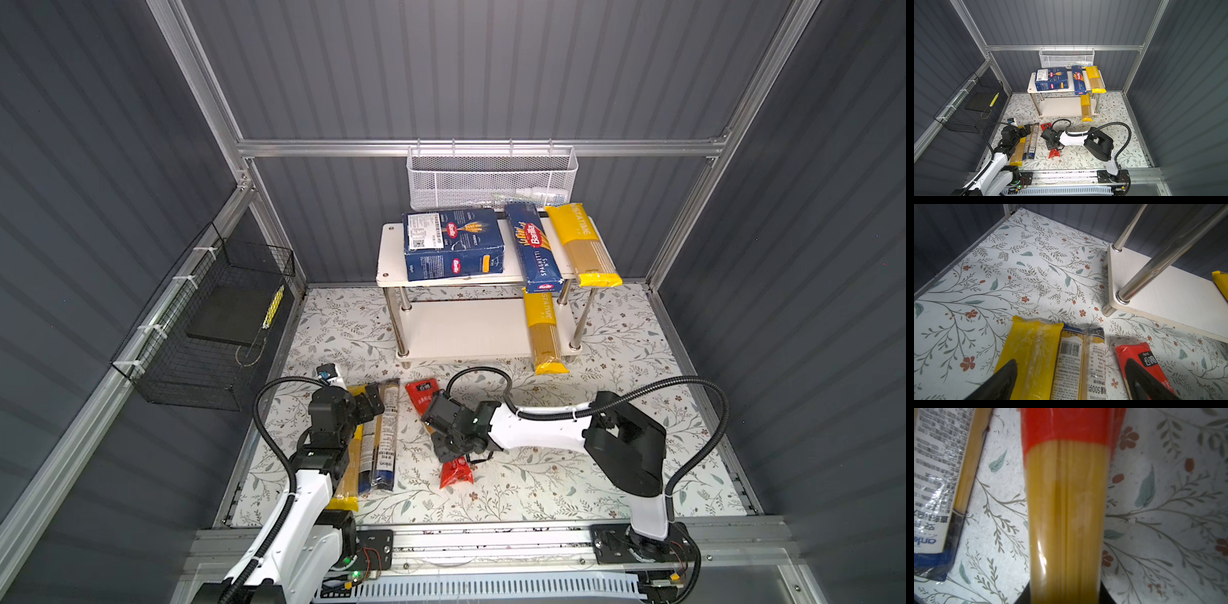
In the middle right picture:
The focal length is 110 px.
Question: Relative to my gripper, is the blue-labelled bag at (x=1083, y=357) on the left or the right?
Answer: right

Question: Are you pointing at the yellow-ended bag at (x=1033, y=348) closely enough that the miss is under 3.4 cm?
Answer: no

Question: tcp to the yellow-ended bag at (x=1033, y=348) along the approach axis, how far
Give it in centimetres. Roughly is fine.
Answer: 6 cm

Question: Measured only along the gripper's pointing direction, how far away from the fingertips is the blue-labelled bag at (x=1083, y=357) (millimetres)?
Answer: 64 mm

